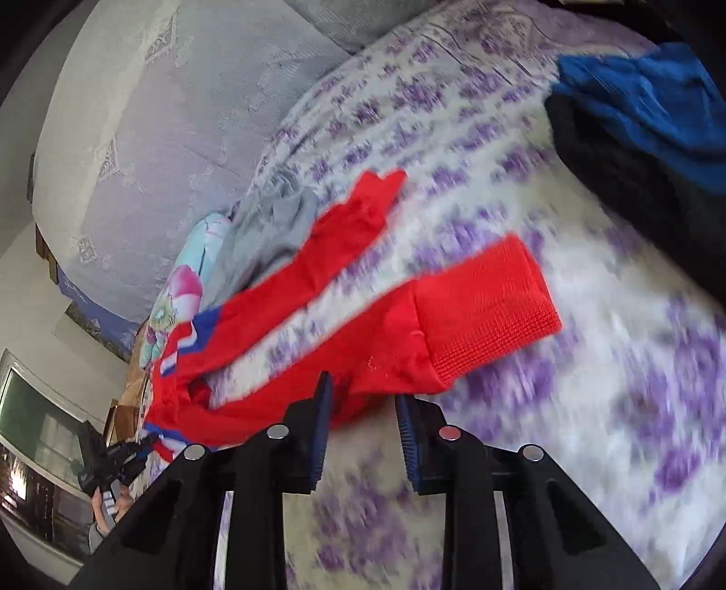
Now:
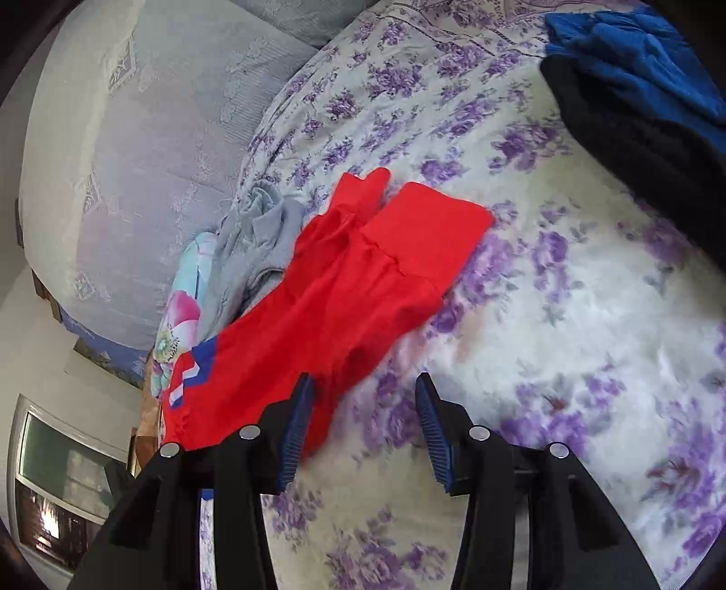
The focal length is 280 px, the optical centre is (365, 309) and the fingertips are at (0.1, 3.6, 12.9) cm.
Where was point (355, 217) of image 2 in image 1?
[372, 208]
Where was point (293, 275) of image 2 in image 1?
[308, 254]
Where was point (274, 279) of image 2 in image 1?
[287, 257]
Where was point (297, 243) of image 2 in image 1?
[315, 226]
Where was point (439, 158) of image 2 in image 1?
[449, 167]
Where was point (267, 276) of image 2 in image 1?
[281, 254]
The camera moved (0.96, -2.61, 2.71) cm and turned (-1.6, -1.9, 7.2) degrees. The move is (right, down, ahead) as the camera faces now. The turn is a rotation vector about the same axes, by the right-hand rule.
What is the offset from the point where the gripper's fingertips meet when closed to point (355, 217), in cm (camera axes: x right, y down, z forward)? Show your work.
Match in image 1: (372, 208)
Lens distortion: too large to triangulate
Depth by eye ~ 19.2 cm
Right of the camera ~ -0.7 cm
Down from the camera ~ -6.6 cm
From the fingertips = (right, down, depth) - fingertips = (-0.7, -6.6, 19.2) - (0.1, 3.6, 12.9) = (-0.8, -10.2, 6.3) cm
Between the fingers? no
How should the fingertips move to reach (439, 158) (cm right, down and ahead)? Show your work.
Match in image 1: (449, 167)
Lens distortion: too large to triangulate
Depth by eye ~ 19.1 cm
Right of the camera ~ 5.8 cm
Down from the camera ~ -11.9 cm
From the fingertips = (right, down, depth) - fingertips = (5.8, -11.9, 19.1) - (0.1, 3.6, 12.9) = (5.7, -15.5, 6.2) cm
Between the fingers? no
